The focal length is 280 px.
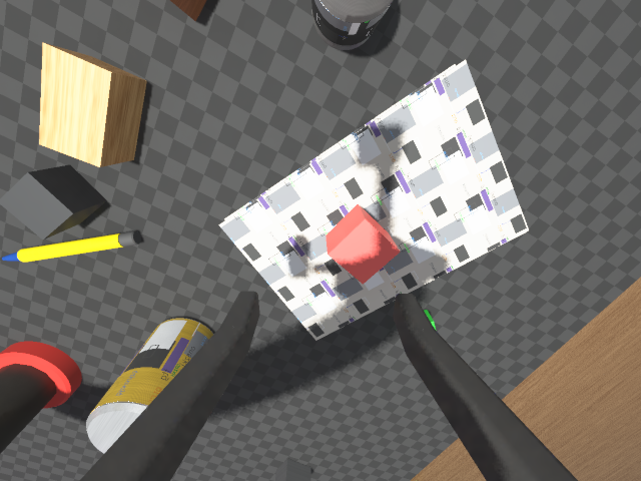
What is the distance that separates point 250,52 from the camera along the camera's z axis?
8.61 inches

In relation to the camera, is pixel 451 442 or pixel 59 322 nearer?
pixel 59 322

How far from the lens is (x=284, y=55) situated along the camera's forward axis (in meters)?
0.220

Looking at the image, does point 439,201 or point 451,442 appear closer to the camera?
point 439,201

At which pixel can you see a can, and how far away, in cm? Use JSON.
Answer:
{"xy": [145, 378], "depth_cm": 23.9}

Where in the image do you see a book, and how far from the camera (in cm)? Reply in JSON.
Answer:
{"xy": [404, 186], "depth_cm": 24.4}

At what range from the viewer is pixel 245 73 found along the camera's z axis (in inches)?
8.83

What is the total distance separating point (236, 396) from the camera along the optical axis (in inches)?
14.45

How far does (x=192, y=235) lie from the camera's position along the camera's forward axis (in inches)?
10.94

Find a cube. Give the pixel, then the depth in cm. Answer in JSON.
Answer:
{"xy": [52, 200], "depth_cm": 22.1}

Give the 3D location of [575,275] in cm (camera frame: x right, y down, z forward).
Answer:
(27.5, 3.7, 30.3)

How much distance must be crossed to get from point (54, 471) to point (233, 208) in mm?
519

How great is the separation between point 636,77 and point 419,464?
0.530 meters

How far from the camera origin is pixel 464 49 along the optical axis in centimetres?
22.0

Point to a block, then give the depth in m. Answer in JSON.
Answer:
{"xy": [361, 245], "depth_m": 0.220}

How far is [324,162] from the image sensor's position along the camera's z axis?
0.770ft

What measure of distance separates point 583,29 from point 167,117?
33.7 cm

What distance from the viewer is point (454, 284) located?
30.5 cm

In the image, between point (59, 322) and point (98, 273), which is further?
point (59, 322)

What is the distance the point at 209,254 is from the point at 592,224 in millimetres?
386

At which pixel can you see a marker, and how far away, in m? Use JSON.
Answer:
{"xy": [75, 247], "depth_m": 0.266}

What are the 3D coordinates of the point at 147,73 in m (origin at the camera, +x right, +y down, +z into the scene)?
(-0.137, -0.133, 0.223)
